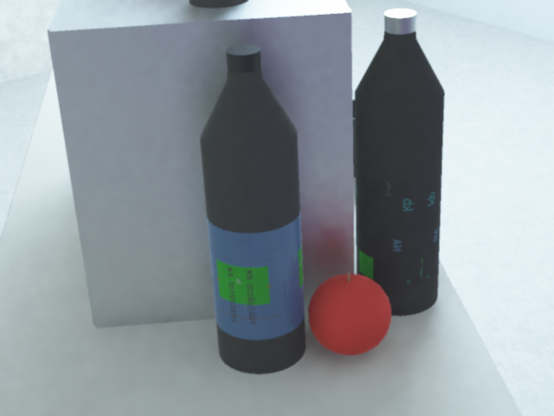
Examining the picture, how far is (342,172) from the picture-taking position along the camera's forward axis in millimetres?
957

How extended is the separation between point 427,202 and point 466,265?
1.914 metres

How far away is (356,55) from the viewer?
4.625 m

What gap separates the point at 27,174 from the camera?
1381 millimetres

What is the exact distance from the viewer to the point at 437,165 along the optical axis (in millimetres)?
954

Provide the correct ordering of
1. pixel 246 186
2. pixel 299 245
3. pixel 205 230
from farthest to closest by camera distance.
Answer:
pixel 205 230 > pixel 299 245 > pixel 246 186

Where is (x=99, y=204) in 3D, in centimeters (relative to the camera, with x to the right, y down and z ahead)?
(-17.5, -0.3, 95.4)

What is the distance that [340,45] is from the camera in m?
0.899

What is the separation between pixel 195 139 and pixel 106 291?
19.4 cm

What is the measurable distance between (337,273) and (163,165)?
0.217m

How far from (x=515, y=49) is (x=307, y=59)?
153.20 inches

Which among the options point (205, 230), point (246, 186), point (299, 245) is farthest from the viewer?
point (205, 230)

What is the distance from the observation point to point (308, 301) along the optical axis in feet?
3.352

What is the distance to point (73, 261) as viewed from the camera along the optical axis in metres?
1.149

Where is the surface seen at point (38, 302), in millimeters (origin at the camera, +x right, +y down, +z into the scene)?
(-264, 105, 1069)

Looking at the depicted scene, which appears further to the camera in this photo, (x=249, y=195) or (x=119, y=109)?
(x=119, y=109)

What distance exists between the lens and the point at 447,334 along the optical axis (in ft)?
3.211

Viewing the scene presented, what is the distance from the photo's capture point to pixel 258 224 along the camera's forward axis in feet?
2.819

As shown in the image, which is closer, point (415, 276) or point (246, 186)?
point (246, 186)

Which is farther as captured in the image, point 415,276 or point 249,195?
point 415,276

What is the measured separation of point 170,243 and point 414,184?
0.253 metres

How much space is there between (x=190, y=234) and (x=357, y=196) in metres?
0.175

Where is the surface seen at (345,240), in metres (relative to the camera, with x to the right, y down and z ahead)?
(0.071, 0.033, 0.992)
